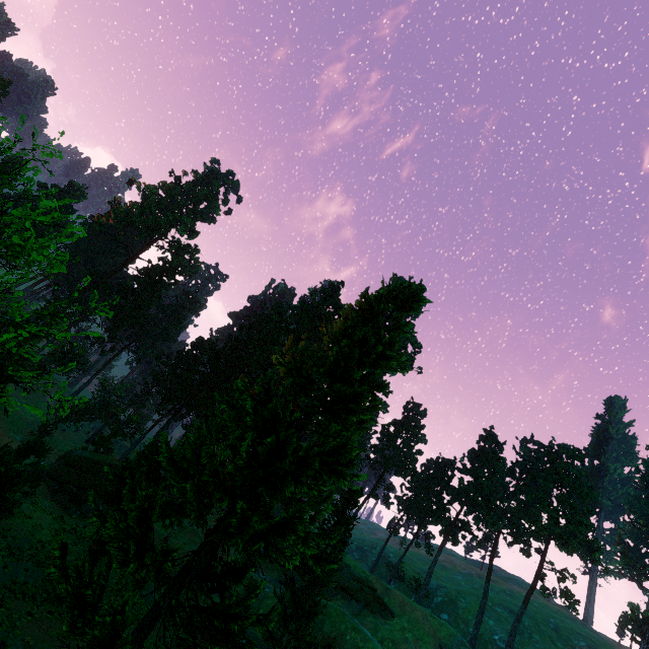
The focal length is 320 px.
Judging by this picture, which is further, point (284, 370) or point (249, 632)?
point (249, 632)

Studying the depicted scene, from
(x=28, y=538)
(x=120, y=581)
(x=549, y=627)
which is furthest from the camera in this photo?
(x=549, y=627)

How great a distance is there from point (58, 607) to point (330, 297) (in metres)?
47.3

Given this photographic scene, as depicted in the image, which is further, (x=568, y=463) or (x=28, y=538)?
(x=568, y=463)

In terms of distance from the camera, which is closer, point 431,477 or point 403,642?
point 403,642

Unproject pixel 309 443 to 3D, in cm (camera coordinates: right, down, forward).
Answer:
(-50, 409, 1114)

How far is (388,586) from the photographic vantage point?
45.9 m

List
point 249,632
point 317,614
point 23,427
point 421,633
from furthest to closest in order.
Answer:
point 421,633
point 23,427
point 249,632
point 317,614

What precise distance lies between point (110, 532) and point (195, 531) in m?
37.9

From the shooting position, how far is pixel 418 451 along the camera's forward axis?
60.8m

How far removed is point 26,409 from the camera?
1674 inches

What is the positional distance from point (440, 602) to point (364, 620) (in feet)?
89.8

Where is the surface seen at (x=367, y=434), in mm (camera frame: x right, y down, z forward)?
(10052, 25663, 75688)

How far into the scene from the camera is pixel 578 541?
47125 mm

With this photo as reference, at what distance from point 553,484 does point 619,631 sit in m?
52.7

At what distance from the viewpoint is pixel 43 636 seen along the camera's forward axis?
16734 millimetres

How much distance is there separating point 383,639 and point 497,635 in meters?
30.0

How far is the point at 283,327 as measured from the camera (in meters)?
53.4

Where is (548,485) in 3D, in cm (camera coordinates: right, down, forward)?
(3745, 2692, 5434)

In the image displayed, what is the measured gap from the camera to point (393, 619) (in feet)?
135

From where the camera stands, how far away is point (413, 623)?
136ft

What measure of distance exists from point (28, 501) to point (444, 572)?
80.1m

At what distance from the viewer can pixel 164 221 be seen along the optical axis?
58.3 meters
